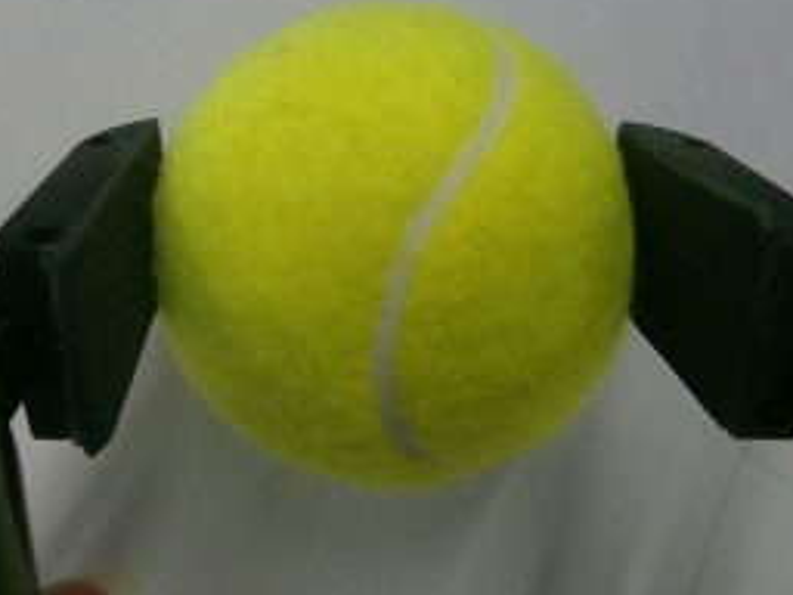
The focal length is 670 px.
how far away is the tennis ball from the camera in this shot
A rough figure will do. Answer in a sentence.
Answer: The depth is 77 mm.
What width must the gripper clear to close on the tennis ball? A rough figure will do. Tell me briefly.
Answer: Maybe 65 mm.
